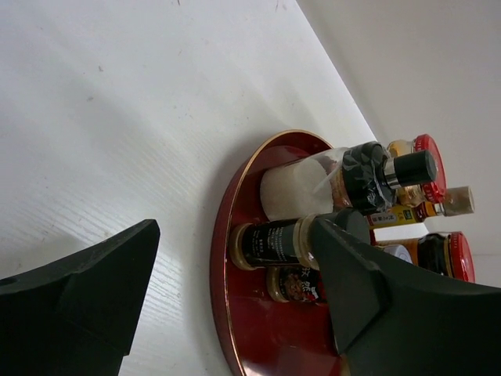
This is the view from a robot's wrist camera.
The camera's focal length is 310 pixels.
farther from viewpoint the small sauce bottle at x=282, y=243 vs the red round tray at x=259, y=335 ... the red round tray
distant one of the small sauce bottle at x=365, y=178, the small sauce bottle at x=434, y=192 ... the small sauce bottle at x=434, y=192
